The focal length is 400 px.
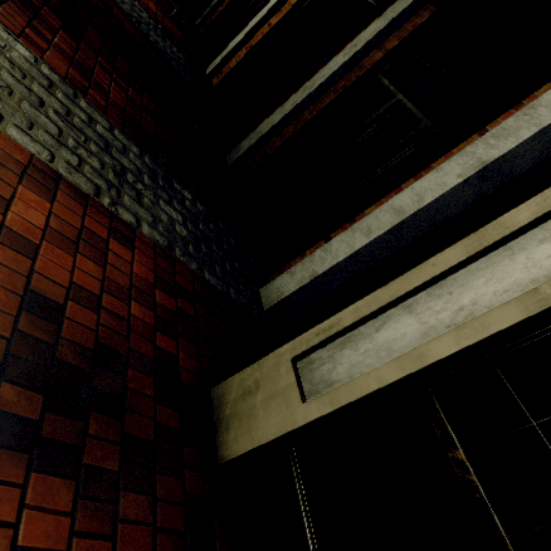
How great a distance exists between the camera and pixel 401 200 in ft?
12.3

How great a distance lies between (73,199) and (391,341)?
6.90 feet

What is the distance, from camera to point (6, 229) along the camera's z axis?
1.93 metres

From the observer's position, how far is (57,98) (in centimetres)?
306

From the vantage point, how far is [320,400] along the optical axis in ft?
6.66

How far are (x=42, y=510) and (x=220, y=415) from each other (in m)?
1.19

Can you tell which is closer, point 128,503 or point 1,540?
point 1,540

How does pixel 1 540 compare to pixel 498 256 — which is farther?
pixel 498 256

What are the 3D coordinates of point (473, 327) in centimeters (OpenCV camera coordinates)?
(84, 24, 180)

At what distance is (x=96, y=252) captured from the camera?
2413mm

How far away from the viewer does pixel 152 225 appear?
316cm

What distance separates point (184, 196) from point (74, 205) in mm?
1608

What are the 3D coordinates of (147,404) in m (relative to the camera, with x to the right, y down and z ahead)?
(-0.68, 0.69, 2.02)

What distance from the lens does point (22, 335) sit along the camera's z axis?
1647 mm

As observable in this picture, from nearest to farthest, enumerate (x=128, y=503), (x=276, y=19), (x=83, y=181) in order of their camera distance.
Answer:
(x=128, y=503) < (x=83, y=181) < (x=276, y=19)

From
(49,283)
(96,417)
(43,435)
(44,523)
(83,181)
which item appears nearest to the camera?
(44,523)

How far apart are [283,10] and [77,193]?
25.0ft

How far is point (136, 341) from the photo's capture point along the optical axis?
2231mm

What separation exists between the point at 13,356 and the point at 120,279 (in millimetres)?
949

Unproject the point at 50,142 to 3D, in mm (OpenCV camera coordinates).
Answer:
(-1498, -870, 2652)

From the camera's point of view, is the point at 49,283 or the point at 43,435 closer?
the point at 43,435

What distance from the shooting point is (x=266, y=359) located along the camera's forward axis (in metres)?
2.40

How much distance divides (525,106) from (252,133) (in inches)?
141
